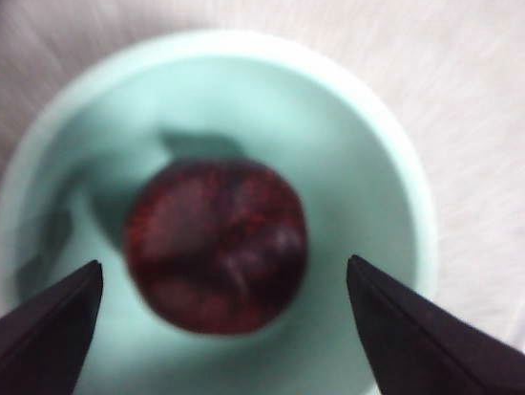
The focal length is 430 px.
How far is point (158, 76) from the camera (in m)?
0.139
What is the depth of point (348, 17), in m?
0.178
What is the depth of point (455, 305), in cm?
18.3
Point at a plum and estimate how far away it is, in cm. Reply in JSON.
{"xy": [216, 247], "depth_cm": 11.6}
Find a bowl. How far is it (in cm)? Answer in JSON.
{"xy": [392, 175], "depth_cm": 13.1}
